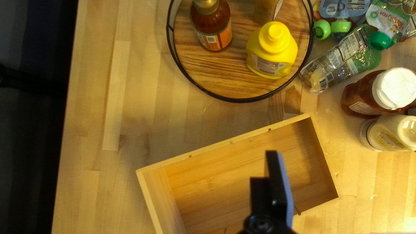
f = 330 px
Relative to the camera, the cream bottle at <404, 133> sits at a depth of 41 cm.
Measured from the camera, the white-capped red bottle at <395, 88> is 40 cm away.
From where the picture was taken, pixel <226, 141> is about 47 cm away.
distance from the cream bottle at <404, 133> to the white-capped red bottle at <395, 88> is roughly 6 cm
The estimated distance from pixel <289, 214> to pixel <273, 50> is 33 cm.
From the lens, pixel <208, 171> is about 56 cm away.
Comparing pixel <289, 214> and pixel <110, 149>, the more distant object is pixel <110, 149>.
